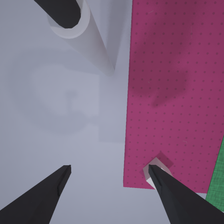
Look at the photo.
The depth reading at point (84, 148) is 1.3 m.
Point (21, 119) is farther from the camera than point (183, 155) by 1.0 m.
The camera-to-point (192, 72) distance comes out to 0.3 m.
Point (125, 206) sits 1.4 m from the camera.
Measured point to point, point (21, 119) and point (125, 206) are 1.4 m apart.
